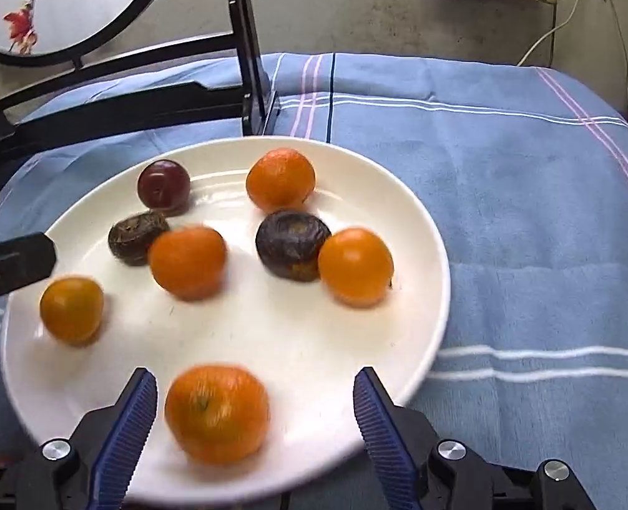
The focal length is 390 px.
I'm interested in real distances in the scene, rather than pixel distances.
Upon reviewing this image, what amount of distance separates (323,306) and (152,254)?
0.332ft

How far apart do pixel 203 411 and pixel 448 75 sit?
0.488 m

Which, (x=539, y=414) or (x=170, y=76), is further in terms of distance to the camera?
(x=170, y=76)

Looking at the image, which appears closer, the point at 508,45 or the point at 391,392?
the point at 391,392

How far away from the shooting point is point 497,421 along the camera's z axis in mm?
154

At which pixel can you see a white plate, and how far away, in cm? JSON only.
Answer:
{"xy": [286, 333], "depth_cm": 19.5}

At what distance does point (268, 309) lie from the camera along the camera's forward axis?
0.206 m

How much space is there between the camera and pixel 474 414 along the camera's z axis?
0.158 m

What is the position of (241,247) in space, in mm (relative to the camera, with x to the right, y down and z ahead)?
(-46, -5, 242)

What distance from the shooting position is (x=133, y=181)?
0.270m

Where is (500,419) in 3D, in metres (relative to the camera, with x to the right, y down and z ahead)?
(0.091, 0.075, 0.154)

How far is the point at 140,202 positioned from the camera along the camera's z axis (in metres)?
0.268

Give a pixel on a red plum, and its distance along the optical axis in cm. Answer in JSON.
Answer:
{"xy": [164, 186], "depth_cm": 24.7}

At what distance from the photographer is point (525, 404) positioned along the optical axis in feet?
0.518

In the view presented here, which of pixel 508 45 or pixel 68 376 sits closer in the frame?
pixel 68 376

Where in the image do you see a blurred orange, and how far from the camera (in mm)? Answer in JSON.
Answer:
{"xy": [218, 414], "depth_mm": 130}

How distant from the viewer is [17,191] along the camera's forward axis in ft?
1.081

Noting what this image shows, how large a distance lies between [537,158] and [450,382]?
0.252 metres

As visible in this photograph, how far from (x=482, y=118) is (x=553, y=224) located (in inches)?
6.69

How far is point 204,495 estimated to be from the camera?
0.366 feet
